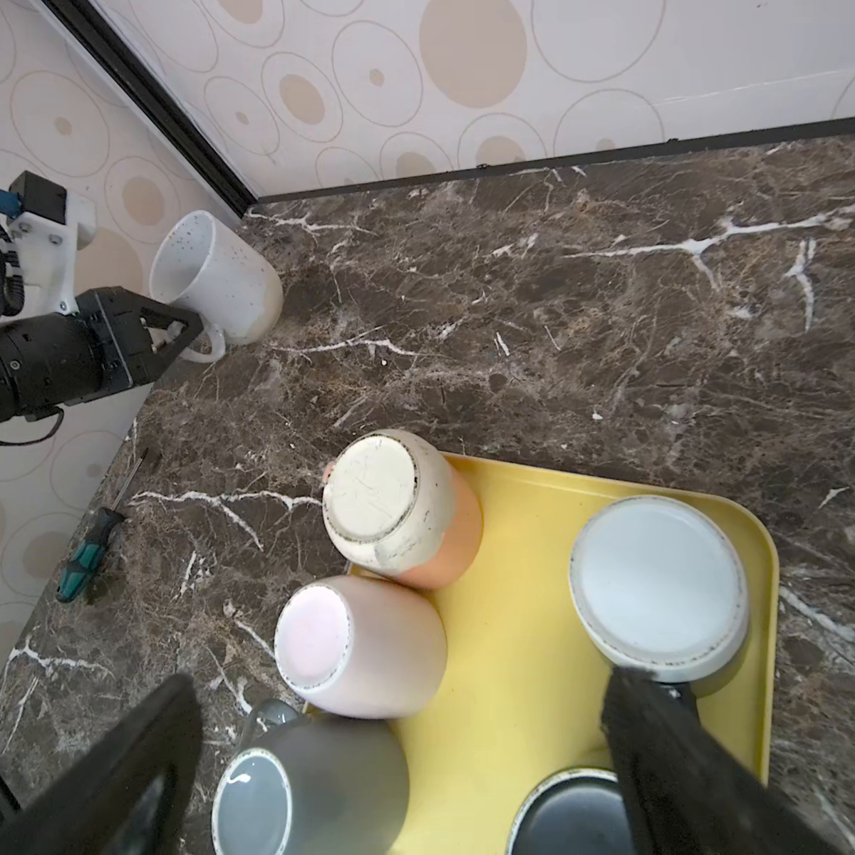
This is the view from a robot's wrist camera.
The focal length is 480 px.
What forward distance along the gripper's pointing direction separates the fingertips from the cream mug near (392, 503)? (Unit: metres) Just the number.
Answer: 0.177
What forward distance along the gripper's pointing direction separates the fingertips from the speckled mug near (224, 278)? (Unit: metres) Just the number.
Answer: 0.344
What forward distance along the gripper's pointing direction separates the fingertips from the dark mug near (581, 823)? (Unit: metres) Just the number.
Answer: 0.039
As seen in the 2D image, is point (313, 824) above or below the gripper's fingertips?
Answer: below
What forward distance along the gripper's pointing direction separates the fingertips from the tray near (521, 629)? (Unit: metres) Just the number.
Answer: 0.162
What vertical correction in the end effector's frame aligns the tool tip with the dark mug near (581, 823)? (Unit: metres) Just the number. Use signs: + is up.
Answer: -0.130
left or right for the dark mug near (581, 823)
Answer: right
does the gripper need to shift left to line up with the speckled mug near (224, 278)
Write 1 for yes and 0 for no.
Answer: 1
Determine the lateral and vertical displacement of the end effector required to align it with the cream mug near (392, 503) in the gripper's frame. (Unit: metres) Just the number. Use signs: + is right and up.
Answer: [-0.005, -0.084]
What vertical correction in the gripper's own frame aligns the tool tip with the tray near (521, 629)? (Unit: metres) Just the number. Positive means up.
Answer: -0.168
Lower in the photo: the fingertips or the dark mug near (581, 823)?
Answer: the dark mug near (581, 823)
